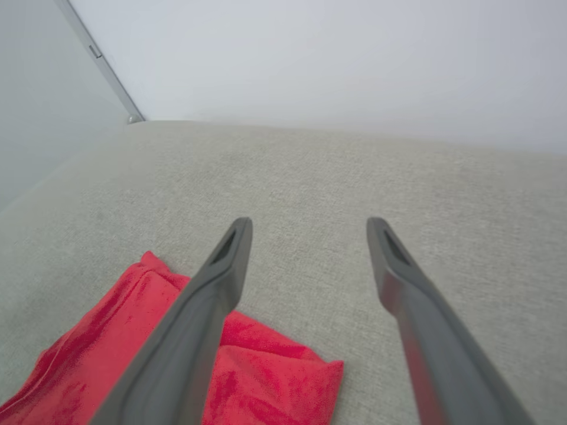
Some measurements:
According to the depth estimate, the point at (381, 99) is 21.2 inches from the camera.
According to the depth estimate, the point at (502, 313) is 7.6 inches from the camera.
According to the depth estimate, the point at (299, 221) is 11.8 inches from the camera.
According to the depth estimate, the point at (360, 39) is 19.1 inches from the camera.
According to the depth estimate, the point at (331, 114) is 24.5 inches from the camera.
